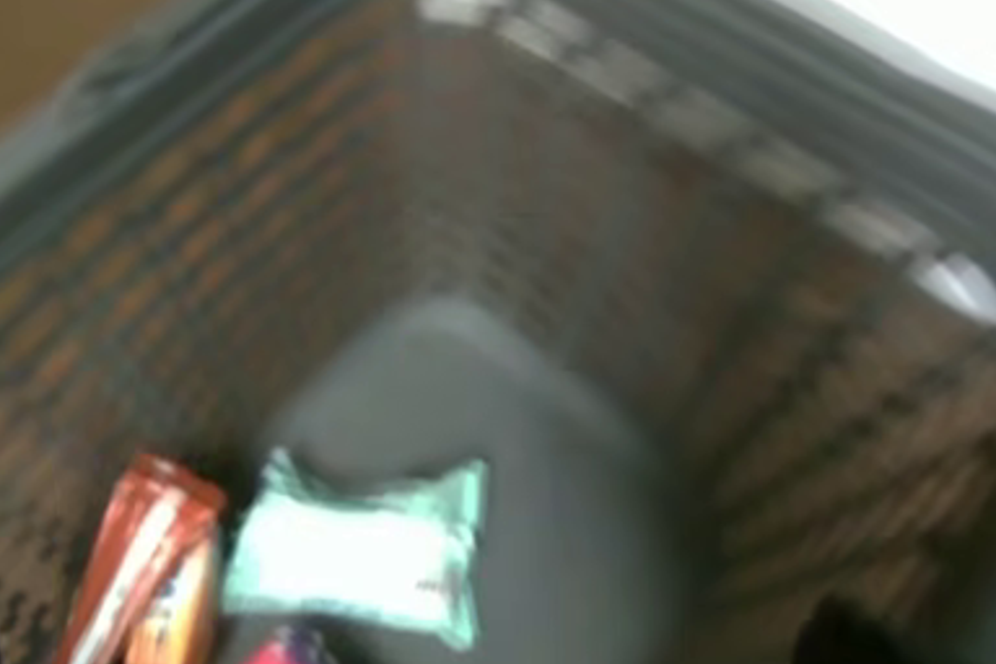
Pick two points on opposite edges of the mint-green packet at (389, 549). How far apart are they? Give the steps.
Real size ~ 11.2 cm
Edge pixels: (240, 539), (473, 555)
Size in the image = sqrt((473 - 240)**2 + (555 - 539)**2) = 234 px
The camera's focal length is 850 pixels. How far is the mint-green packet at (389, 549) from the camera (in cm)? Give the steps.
Depth = focal length * real size / size in the image = 850 * 11.2 / 234 = 40.7 cm
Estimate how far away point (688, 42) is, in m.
0.262
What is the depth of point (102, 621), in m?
0.362
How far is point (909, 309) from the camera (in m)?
0.268
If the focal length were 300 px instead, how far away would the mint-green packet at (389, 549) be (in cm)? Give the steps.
Depth = focal length * real size / size in the image = 300 * 11.2 / 234 = 14.4 cm
